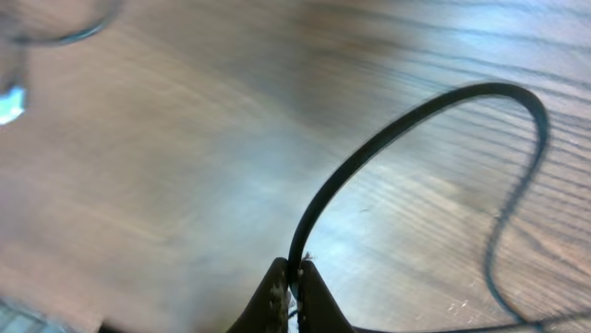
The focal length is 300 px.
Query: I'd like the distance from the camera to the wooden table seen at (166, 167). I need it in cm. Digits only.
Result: 25.1
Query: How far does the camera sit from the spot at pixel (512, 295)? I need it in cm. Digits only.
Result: 23.1
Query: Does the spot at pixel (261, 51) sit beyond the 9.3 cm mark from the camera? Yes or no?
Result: Yes.
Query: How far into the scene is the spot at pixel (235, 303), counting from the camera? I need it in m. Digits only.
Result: 0.315
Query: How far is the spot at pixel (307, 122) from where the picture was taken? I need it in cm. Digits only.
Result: 20.4
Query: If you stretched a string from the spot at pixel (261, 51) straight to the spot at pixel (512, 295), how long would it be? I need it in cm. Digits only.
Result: 26.1
